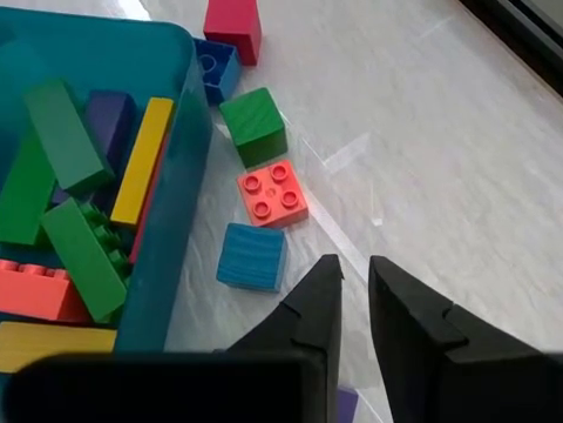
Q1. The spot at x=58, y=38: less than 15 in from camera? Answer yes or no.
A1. yes

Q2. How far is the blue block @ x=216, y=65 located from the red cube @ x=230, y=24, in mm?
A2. Straight line: 28 mm.

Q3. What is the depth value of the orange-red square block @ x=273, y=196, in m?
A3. The depth is 0.217 m.

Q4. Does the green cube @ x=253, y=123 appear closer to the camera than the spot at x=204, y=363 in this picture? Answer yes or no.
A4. no

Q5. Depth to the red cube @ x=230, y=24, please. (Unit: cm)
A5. That's 24.0 cm.

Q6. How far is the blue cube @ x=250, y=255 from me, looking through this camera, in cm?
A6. Approximately 19.4 cm.

